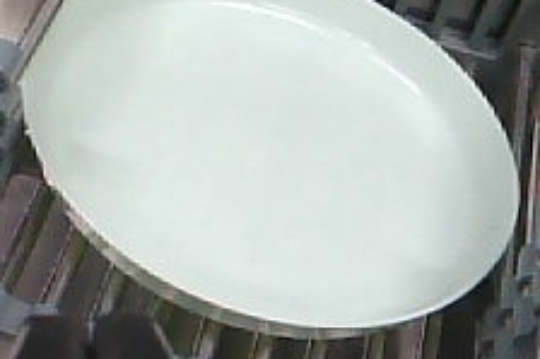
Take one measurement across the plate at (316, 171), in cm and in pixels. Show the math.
Physical size: about 16.6 cm
Edges: (42, 43), (497, 255)
Size in the image = sqrt((497 - 42)^2 + (255 - 43)^2) = 502 px
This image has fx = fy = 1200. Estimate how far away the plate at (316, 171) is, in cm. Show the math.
Distance = focal length * physical size / size in the image = 1200 * 16.6 / 502 = 39.7 cm
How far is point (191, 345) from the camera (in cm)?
38.1
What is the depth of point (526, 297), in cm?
34.3
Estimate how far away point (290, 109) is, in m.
0.447
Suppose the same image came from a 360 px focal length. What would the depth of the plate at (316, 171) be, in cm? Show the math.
Distance = focal length * physical size / size in the image = 360 * 16.6 / 502 = 11.9 cm
